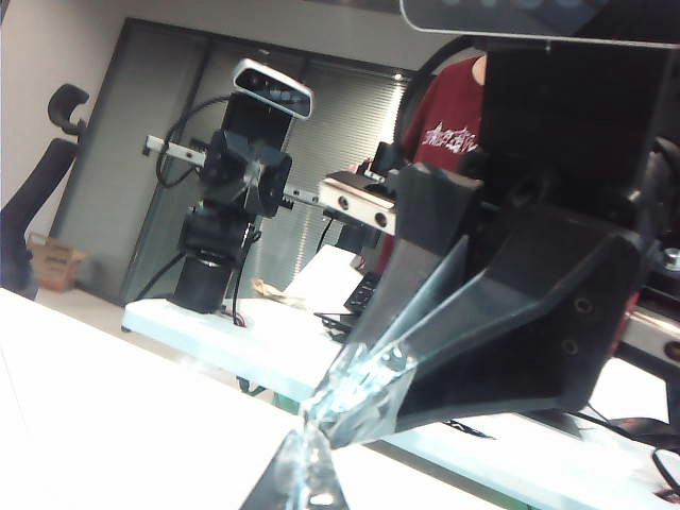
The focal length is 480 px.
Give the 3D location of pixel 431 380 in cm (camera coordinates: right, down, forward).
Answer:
(2.4, 3.5, 13.3)

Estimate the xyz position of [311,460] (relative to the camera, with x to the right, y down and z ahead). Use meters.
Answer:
(-0.006, 0.037, 0.086)

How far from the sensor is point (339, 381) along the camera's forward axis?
0.12 meters

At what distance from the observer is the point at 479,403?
0.446 feet

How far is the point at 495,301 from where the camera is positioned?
0.415 feet

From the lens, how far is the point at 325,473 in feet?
0.27

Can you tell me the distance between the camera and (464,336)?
0.12m

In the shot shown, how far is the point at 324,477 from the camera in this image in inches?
3.24

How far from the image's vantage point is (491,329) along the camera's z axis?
12.3cm

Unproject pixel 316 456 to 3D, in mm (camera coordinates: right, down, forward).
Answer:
(-5, 37, 87)

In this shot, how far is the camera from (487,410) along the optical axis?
137 mm

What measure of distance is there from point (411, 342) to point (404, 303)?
0.042 feet

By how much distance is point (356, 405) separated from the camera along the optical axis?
11.0 centimetres

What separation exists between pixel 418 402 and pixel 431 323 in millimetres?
22
